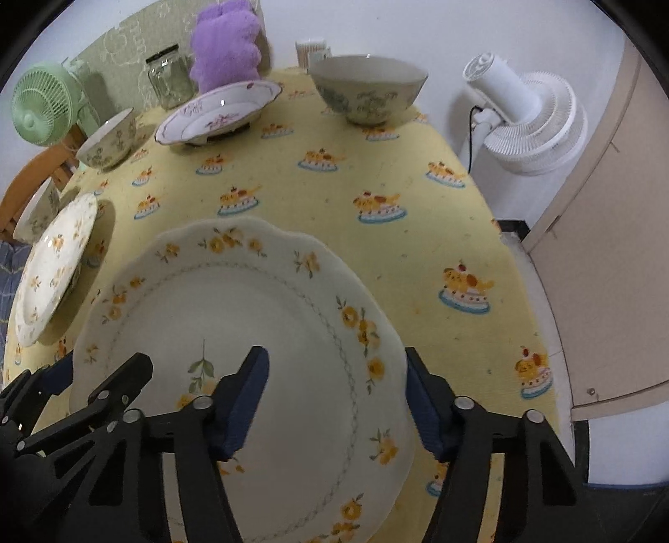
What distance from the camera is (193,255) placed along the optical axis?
0.481 ft

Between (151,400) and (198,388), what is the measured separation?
3.8 centimetres

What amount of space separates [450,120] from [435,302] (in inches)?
25.61

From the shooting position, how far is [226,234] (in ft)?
0.47

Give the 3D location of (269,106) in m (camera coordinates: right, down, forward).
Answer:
(-0.088, -0.250, 0.286)

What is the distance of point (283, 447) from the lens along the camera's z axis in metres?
0.11

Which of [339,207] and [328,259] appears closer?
[328,259]

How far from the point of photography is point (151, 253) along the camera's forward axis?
0.461 feet

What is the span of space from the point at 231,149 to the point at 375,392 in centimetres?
27.1

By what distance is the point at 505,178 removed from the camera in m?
0.75

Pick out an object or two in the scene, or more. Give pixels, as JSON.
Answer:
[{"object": "white fan", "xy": [531, 121]}]

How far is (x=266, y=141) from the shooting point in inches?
9.41

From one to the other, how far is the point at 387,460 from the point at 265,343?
0.285ft

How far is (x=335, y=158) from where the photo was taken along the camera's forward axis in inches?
8.58

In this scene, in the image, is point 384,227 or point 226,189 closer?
point 384,227

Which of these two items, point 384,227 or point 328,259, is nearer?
point 328,259

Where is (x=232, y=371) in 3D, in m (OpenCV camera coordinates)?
(-0.056, 0.048, 0.132)

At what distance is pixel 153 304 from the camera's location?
143 millimetres
